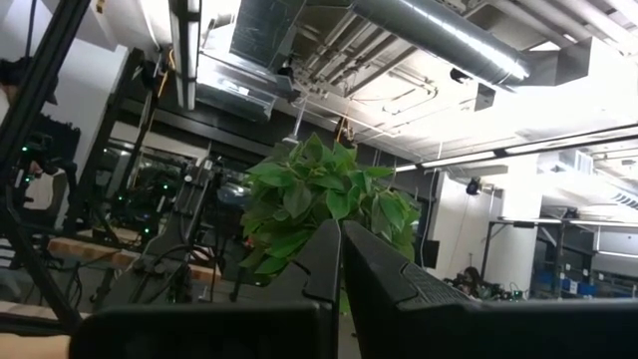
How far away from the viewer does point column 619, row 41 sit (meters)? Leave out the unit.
2.381

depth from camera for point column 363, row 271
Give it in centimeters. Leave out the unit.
7.9

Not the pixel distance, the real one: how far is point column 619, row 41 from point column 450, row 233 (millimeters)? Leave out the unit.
3179

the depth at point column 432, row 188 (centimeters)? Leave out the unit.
513.9

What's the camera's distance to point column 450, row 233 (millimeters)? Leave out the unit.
4954

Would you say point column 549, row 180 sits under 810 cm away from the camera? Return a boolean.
True

